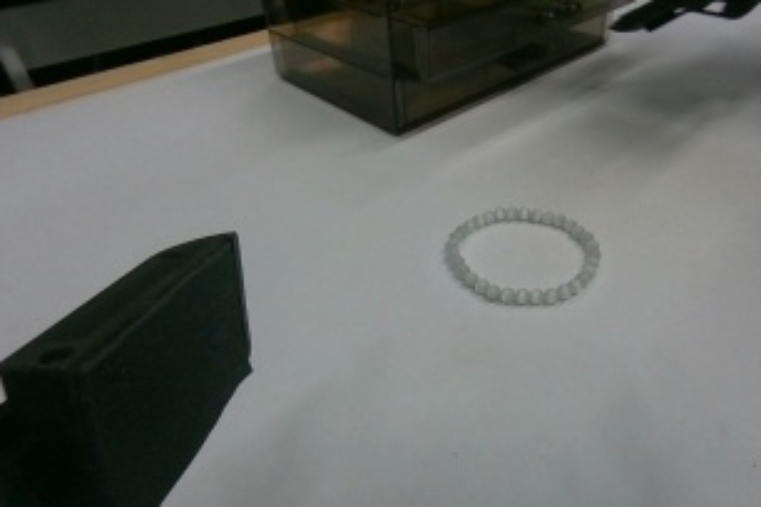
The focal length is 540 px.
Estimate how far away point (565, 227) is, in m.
0.253
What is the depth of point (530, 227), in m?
0.254
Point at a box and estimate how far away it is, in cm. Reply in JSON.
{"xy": [431, 11], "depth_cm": 30.1}
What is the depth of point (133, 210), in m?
0.263
